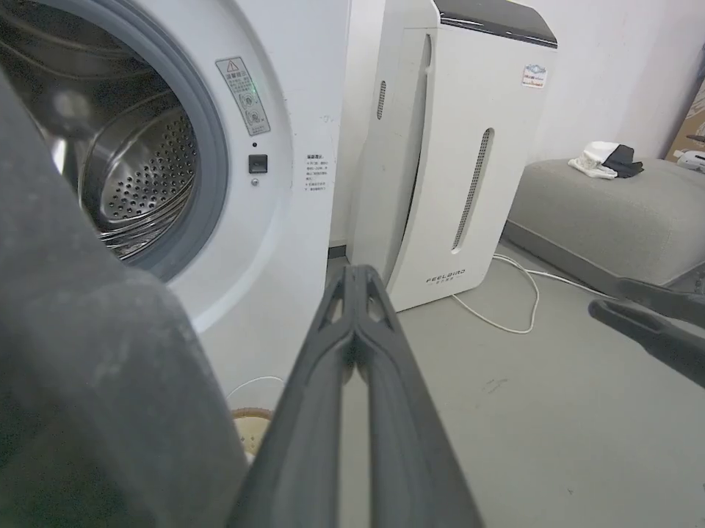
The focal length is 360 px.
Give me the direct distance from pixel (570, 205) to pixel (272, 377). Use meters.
1.113
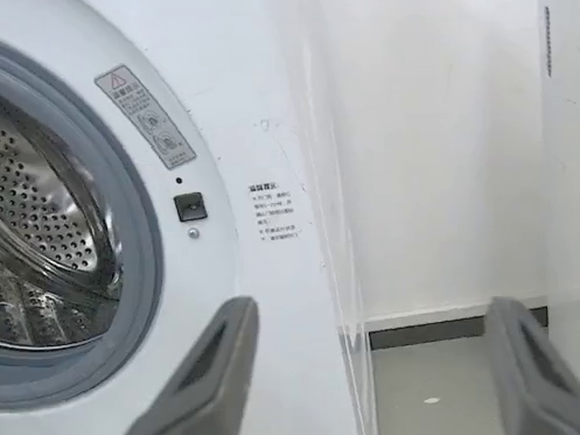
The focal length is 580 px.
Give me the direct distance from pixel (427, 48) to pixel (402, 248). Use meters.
0.328
